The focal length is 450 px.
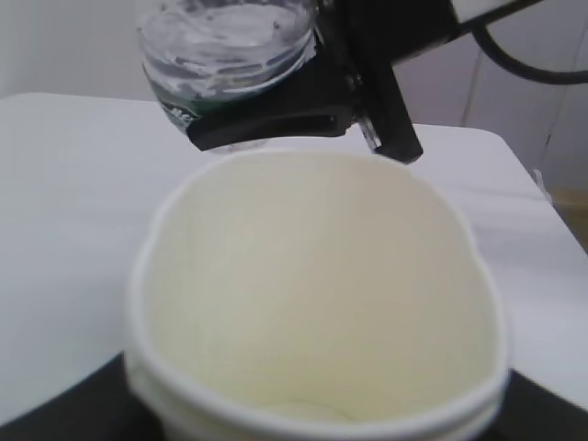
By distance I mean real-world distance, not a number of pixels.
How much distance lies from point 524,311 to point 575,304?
0.113ft

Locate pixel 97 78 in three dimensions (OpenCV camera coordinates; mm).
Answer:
(-269, -174, 624)

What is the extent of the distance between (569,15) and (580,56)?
124 mm

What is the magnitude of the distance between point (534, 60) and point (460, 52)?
8.64 inches

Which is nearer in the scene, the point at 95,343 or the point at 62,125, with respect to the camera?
the point at 95,343

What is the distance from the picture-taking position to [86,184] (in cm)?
37.1

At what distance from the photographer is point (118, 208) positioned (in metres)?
0.340

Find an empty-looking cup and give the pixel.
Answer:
(316, 302)

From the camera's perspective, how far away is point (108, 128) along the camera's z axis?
479 mm

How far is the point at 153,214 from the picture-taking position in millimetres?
334

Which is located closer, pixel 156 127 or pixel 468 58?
pixel 156 127

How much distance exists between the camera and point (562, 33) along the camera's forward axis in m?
1.225

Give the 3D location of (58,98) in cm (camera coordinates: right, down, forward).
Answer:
(-28.7, -13.0, 55.6)

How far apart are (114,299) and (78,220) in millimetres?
97

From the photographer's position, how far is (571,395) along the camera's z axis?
211 millimetres

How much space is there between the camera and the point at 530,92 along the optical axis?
1.295 meters

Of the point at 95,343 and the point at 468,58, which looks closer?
the point at 95,343

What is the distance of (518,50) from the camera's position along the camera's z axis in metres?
1.233
